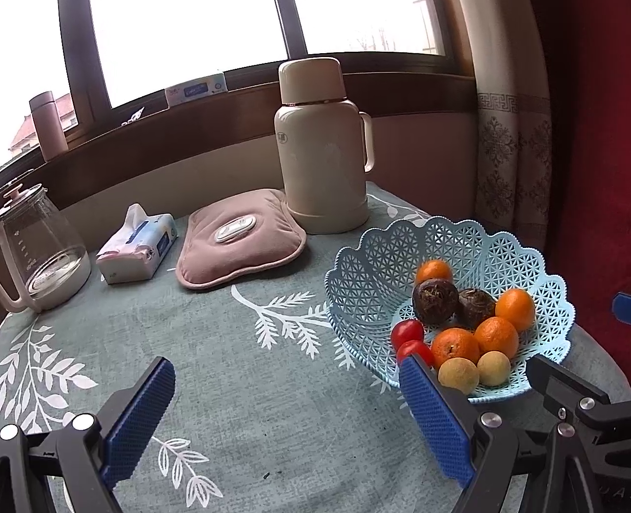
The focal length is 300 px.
Please identify which of the surface at (193, 472) and the surface at (130, 75) is nearest the camera. Answer in a sentence. Answer: That would be the surface at (193, 472).
Which is the far one, the surface at (328, 78) or the surface at (142, 470)? Answer in a sentence. Answer: The farther one is the surface at (328, 78).
nearer the camera? the surface at (264, 215) or the surface at (198, 179)
Answer in a sentence. Answer: The surface at (264, 215) is closer.
What depth does the camera see the surface at (363, 205) at? Tell me briefly. Answer: Somewhere near 442 mm.
